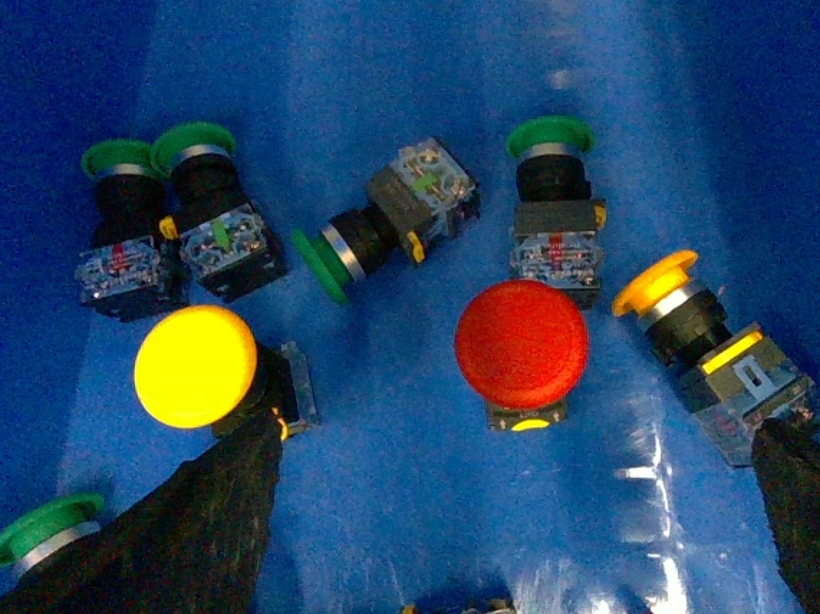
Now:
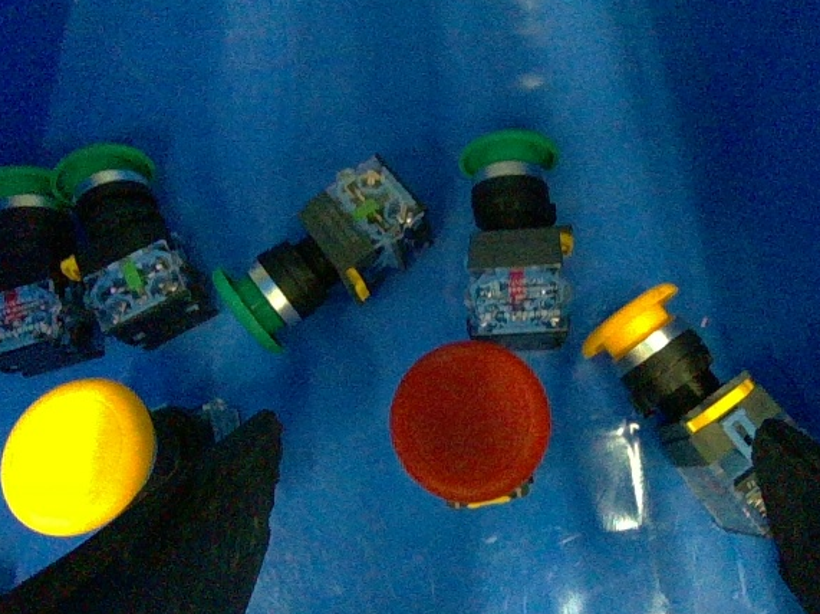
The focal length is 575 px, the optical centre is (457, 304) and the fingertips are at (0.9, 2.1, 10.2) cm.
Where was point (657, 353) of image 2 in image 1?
[677, 308]
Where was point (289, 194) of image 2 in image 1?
[352, 170]
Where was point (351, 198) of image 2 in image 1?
[411, 172]
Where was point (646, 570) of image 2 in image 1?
[664, 502]
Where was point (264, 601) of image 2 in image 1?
[328, 519]
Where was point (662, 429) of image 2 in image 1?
[680, 378]
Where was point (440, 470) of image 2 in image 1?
[495, 377]
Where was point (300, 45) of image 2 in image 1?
[362, 40]
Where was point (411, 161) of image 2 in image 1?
[461, 145]
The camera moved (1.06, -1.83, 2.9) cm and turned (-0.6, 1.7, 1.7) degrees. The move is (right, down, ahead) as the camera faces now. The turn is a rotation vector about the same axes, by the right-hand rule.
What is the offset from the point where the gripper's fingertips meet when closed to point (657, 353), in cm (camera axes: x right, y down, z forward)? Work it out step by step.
Same point in image 1: (677, 308)
Lens distortion: small
Without the rotation = (677, 308) rotated by (0.6, -1.7, -1.7) degrees = (658, 296)
Disparity in y = 296 − 353 = -57 px
Pixels from centre = 296 − 304 = -8 px
Depth = (focal length × move down − pixels from centre × move ahead) ÷ disparity = (575 × (-1.83) − (-8) × 2.9) ÷ (-57) = (-1052.25 − (-23.2)) ÷ (-57) = -1029.05 ÷ (-57) = 18.1 cm
Right of the camera = (x − centre x) × depth ÷ focal length = (657 − 457) × 18.1 ÷ 575 = 6.3 cm
Down from the camera = (y − centre y) × depth ÷ focal length = (353 − 304) × 18.1 ÷ 575 = 1.5 cm
From the fingertips = (right, down, depth) − fingertips = (6.3, 1.5, 18.1) − (0.9, 2.1, 10.2) = (5.4, -0.6, 7.9) cm
Between the fingers? no
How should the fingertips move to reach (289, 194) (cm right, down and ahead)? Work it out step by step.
Same point in image 1: (352, 170)
Lens distortion: small
Without the rotation = (352, 170) rotated by (0.6, -1.7, -1.7) degrees = (330, 166)
Disparity in x = 330 − 289 = 41 px
Pixels from centre = 330 − 457 = -127 px
Depth = (focal length × move right − pixels from centre × move ahead) ÷ disparity = (575 × 1.06 − (-127) × 2.9) ÷ 41 = (609.5 − (-368.3)) ÷ 41 = 977.8 ÷ 41 = 23.8 cm
Right of the camera = (x − centre x) × depth ÷ focal length = (289 − 457) × 23.8 ÷ 575 = -7.0 cm
Down from the camera = (y − centre y) × depth ÷ focal length = (194 − 304) × 23.8 ÷ 575 = -4.6 cm
From the fingertips = (right, down, depth) − fingertips = (-7.0, -4.6, 23.8) − (0.9, 2.1, 10.2) = (-7.9, -6.7, 13.6) cm
Between the fingers? no
